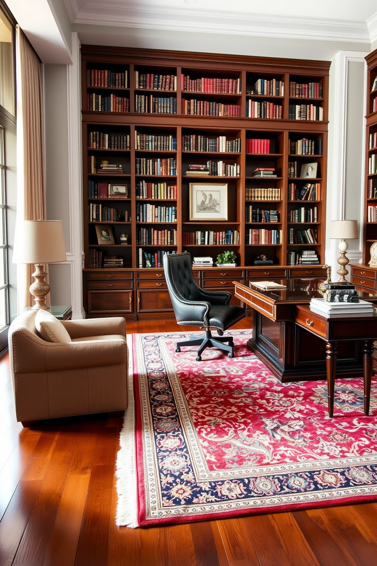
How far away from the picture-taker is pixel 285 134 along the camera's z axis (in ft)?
19.0

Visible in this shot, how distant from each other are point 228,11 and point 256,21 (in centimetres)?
40

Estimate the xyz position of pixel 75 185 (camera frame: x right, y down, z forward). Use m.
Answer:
(-1.43, -1.23, 5.14)

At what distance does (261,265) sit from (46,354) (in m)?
4.07

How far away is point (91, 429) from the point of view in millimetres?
2501

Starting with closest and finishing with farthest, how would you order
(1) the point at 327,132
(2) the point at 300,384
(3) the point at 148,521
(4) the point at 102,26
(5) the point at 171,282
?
(3) the point at 148,521
(2) the point at 300,384
(5) the point at 171,282
(4) the point at 102,26
(1) the point at 327,132

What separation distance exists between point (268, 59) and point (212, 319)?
13.2 feet

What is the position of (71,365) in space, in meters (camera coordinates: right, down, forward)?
(-0.71, 0.50, 2.47)

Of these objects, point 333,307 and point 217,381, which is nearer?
point 333,307

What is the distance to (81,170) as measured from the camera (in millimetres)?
5330

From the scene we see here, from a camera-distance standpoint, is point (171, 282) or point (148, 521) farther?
point (171, 282)

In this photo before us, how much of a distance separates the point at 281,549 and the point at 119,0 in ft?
17.8

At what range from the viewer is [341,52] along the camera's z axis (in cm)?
551

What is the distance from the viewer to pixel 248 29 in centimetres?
519

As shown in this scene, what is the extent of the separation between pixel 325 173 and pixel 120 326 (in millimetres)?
4232

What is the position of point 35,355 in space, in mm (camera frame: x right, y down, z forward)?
(-914, 430, 2422)

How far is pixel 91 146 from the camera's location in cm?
544

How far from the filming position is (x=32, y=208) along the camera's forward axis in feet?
14.0

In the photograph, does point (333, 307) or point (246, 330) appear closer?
point (333, 307)

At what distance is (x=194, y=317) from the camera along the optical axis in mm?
3841

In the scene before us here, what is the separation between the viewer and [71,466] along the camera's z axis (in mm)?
2089

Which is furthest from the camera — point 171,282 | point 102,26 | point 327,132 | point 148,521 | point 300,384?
point 327,132

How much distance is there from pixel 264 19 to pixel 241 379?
4.49 meters
